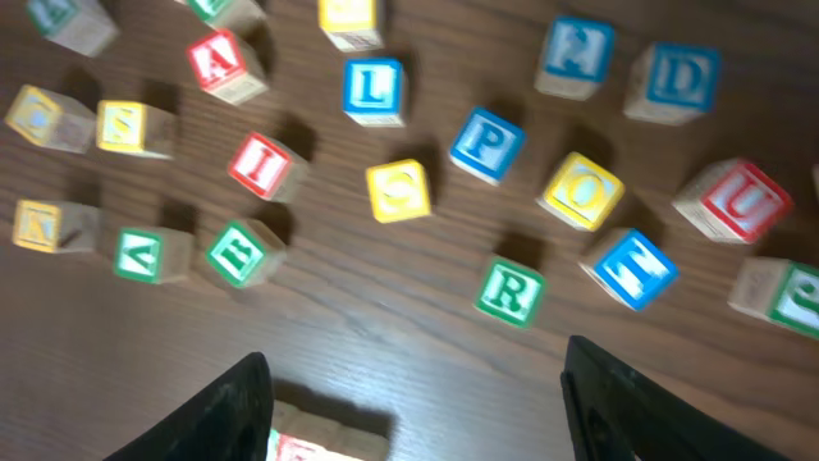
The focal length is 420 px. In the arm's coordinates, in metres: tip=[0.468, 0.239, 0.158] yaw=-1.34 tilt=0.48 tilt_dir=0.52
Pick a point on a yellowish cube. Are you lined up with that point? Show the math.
Yellowish cube: at (397, 179)
Where the gripper would land: (445, 295)
Gap right in the picture: about -0.025 m
Gap up in the picture: about 0.067 m
Picture right, in the arm's axes = (cos(yaw), sin(yaw)) = (cos(-1.34), sin(-1.34)) = (0.229, -0.973)
Picture up, in the arm's axes = (-sin(yaw), cos(yaw)) = (0.973, 0.229)
Move = gap right * picture right + gap up * picture up = -0.025 * (0.229, -0.973) + 0.067 * (0.973, 0.229) = (0.059, 0.040) m
Target = tip + move = (0.468, 0.239) + (0.059, 0.040) = (0.527, 0.279) m
Distance to move = sqrt(0.059^2 + 0.040^2) = 0.071 m
Lined up (within 0.02 m)? 0.071 >= 0.02, so no
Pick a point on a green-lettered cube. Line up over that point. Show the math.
Green-lettered cube: at (513, 288)
Where the gripper would land: (445, 295)
Gap right in the picture: about 0.038 m
Gap up in the picture: about 0.008 m
Picture right, in the arm's axes = (cos(yaw), sin(yaw)) = (cos(-1.34), sin(-1.34)) = (0.229, -0.973)
Picture up, in the arm's axes = (-sin(yaw), cos(yaw)) = (0.973, 0.229)
Move = gap right * picture right + gap up * picture up = 0.038 * (0.229, -0.973) + 0.008 * (0.973, 0.229) = (0.016, -0.035) m
Target = tip + move = (0.468, 0.239) + (0.016, -0.035) = (0.484, 0.204) m
Distance to move = sqrt(0.016^2 + (-0.035)^2) = 0.038 m
Already lined up (within 0.02 m)? 0.038 >= 0.02, so no
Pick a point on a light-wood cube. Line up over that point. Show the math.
Light-wood cube: at (55, 224)
Where the gripper would land: (445, 295)
Gap right in the picture: about -0.247 m
Gap up in the picture: about 0.042 m
Picture right, in the arm's axes = (cos(yaw), sin(yaw)) = (cos(-1.34), sin(-1.34)) = (0.229, -0.973)
Picture up, in the arm's axes = (-sin(yaw), cos(yaw)) = (0.973, 0.229)
Move = gap right * picture right + gap up * picture up = -0.247 * (0.229, -0.973) + 0.042 * (0.973, 0.229) = (-0.016, 0.250) m
Target = tip + move = (0.468, 0.239) + (-0.016, 0.250) = (0.452, 0.489) m
Distance to move = sqrt((-0.016)^2 + 0.250^2) = 0.251 m
Already lined up (within 0.02 m)? 0.251 >= 0.02, so no
